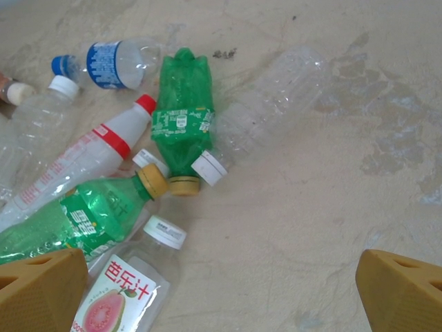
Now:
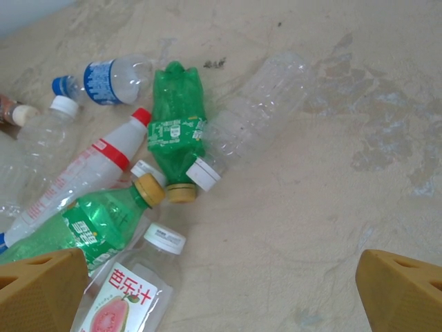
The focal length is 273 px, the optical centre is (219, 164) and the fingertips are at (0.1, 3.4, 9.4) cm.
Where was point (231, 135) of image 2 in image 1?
[242, 130]
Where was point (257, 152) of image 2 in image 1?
[266, 149]
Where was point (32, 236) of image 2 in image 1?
[25, 223]
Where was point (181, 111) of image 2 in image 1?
[188, 101]
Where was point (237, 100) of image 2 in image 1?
[250, 94]
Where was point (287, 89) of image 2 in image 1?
[302, 86]
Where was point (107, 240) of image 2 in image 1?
[106, 231]
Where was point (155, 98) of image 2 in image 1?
[162, 85]
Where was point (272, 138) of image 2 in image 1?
[282, 135]
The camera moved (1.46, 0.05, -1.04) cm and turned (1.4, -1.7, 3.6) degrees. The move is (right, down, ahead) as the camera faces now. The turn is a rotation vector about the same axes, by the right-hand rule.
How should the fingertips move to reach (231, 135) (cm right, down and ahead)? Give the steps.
Same point in image 1: (242, 130)
Lens distortion: small
With the camera's turn undone = (242, 130) rotated by (-1.4, 1.7, -3.6) degrees = (248, 135)
Disparity in x = 248 - 231 = 17 px
Pixels from centre = 248 - 219 = 29 px
Depth = (focal length · move right - pixels from centre · move ahead) / disparity = (273 · 1.46 - 29 · (-1.04)) / 17 = (398.58 - (-30.16)) / 17 = 428.74 / 17 = 25.2 cm
Right of the camera = (x - centre x) · depth / focal length = (231 - 219) · 25.2 / 273 = 1.1 cm
Down from the camera = (y - centre y) · depth / focal length = (135 - 164) · 25.2 / 273 = -2.7 cm
From the fingertips = (right, down, depth) - fingertips = (1.1, -2.7, 25.2) - (0.1, 3.4, 9.4) = (1.0, -6.1, 15.8) cm
Between the fingers? no
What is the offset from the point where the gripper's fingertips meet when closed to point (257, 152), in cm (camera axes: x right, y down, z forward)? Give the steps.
Same point in image 1: (266, 149)
Lens distortion: small
With the camera's turn undone = (266, 149) rotated by (-1.4, 1.7, -3.6) degrees = (273, 152)
Disparity in x = 273 - 257 = 16 px
Pixels from centre = 273 - 219 = 54 px
Depth = (focal length · move right - pixels from centre · move ahead) / disparity = (273 · 1.46 - 54 · (-1.04)) / 16 = (398.58 - (-56.16)) / 16 = 454.74 / 16 = 28.4 cm
Right of the camera = (x - centre x) · depth / focal length = (257 - 219) · 28.4 / 273 = 4.0 cm
Down from the camera = (y - centre y) · depth / focal length = (152 - 164) · 28.4 / 273 = -1.2 cm
From the fingertips = (right, down, depth) - fingertips = (4.0, -1.2, 28.4) - (0.1, 3.4, 9.4) = (3.9, -4.6, 19.0) cm
Between the fingers? no
